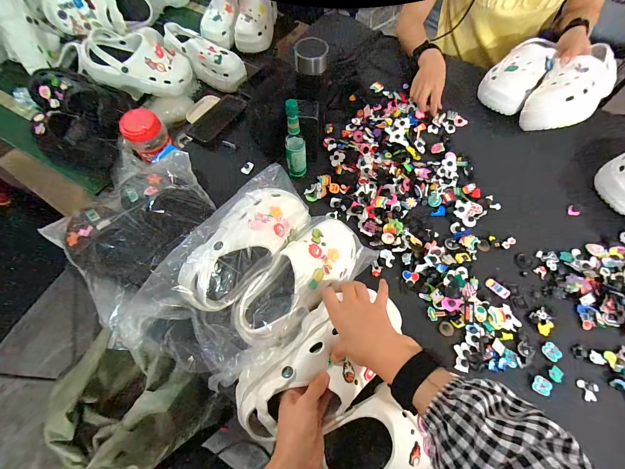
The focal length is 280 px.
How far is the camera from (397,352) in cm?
29.3

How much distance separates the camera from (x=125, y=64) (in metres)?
0.709

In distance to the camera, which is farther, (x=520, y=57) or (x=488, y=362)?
(x=520, y=57)

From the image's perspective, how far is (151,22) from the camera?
2.769 feet

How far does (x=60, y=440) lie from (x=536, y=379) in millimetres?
1206

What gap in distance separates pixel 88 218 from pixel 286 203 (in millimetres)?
341

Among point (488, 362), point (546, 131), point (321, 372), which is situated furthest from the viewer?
point (546, 131)

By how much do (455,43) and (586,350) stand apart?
2.644 ft

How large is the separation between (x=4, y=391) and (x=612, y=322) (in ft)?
5.728

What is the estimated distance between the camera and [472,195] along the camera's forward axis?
59.5cm

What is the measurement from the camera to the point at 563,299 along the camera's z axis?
1.653ft

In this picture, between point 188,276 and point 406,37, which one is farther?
point 406,37

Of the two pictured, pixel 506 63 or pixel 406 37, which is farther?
pixel 406 37

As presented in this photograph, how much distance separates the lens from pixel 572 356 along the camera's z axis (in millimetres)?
468

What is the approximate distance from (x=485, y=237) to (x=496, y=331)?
0.576 ft

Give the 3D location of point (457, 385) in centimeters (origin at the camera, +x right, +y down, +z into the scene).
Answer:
(12.8, 13.3, 24.9)

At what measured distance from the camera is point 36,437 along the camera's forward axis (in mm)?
1006

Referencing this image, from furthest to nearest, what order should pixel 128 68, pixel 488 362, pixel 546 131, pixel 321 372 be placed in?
pixel 128 68
pixel 546 131
pixel 488 362
pixel 321 372

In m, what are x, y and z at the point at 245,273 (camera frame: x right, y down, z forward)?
(-0.100, 0.059, 0.418)

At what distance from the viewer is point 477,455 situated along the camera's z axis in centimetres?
20.4

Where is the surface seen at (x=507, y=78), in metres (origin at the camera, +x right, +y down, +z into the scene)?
(0.439, -0.351, 0.636)

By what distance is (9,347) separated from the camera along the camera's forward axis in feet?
3.217

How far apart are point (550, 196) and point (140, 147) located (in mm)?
911
